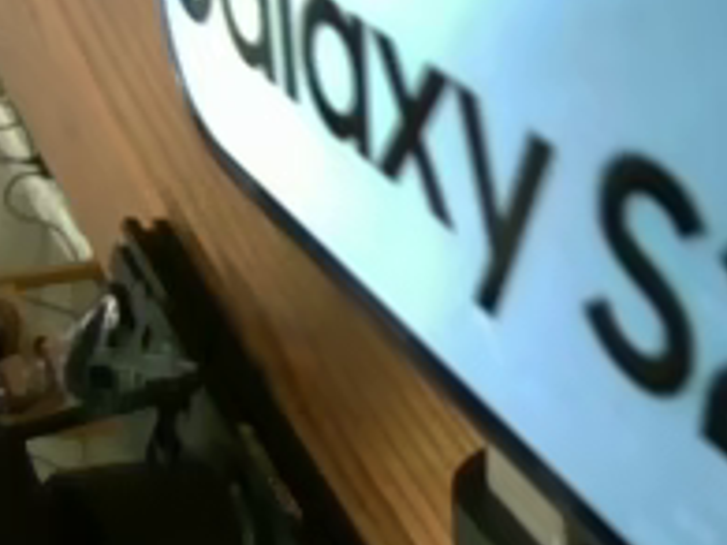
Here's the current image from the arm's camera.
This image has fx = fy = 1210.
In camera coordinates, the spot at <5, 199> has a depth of 319.4 centimetres.
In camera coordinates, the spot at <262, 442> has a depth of 45.2 centimetres.
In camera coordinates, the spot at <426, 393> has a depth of 39.6 centimetres.
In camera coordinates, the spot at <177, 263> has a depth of 52.5 centimetres.
